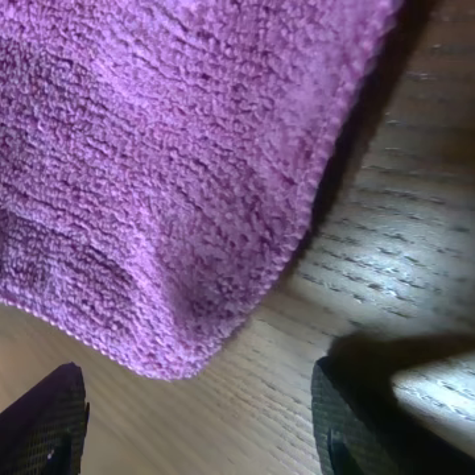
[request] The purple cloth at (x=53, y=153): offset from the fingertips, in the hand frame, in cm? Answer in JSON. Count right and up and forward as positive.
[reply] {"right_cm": -4.0, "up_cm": 4.1, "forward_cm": 5.0}
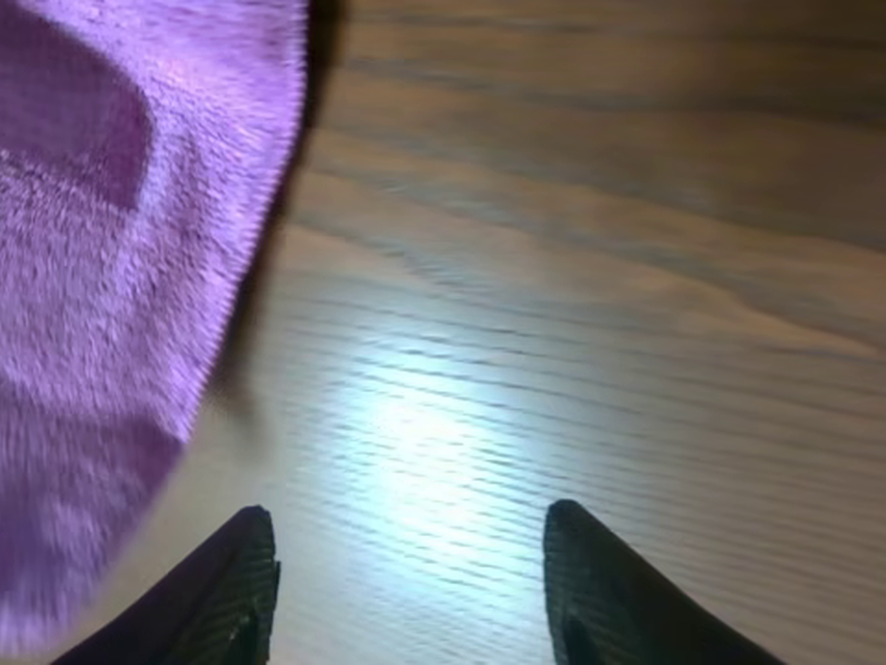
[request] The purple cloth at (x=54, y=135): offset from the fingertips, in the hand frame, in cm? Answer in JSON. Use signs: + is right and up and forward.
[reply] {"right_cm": -11.8, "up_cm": 4.7, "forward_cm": 13.8}
